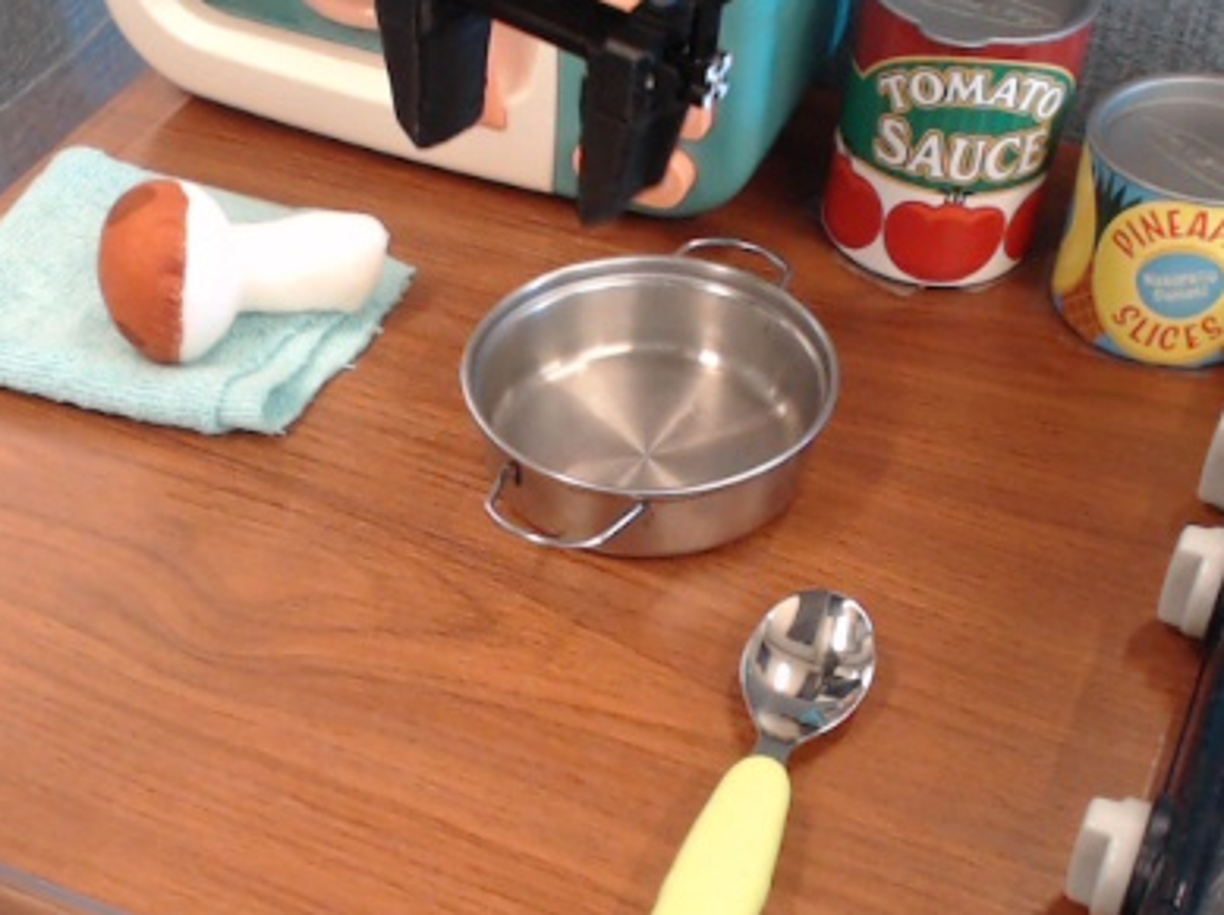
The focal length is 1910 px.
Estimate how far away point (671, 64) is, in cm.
42.8
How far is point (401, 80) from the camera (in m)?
0.471
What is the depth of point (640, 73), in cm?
42.5
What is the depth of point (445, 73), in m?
0.477
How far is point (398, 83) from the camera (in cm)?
47.3
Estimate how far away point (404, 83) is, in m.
0.471
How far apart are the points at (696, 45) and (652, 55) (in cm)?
1.0
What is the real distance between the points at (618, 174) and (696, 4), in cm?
4.6
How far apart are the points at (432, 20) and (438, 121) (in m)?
0.029
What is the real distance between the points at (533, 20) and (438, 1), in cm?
2.9
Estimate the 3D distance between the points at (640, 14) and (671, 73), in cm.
1.5
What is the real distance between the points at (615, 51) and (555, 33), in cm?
2.6
